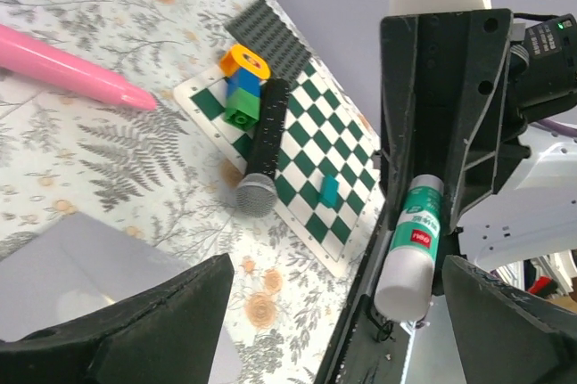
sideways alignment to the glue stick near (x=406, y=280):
right 0.026 m
